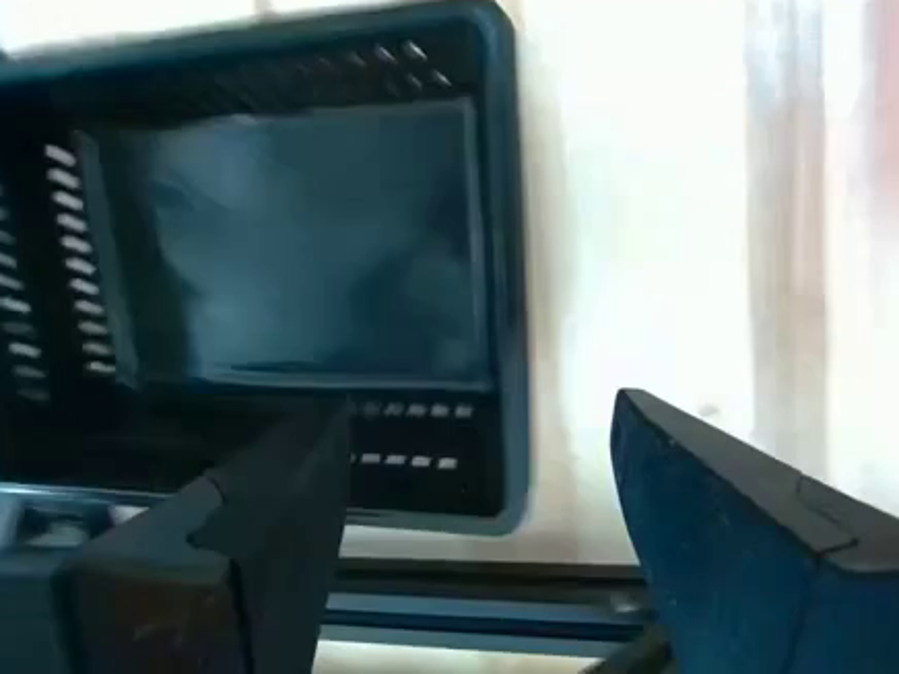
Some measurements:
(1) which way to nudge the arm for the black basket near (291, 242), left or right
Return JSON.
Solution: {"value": "left"}
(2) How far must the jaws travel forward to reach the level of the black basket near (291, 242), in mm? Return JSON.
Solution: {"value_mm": 107}
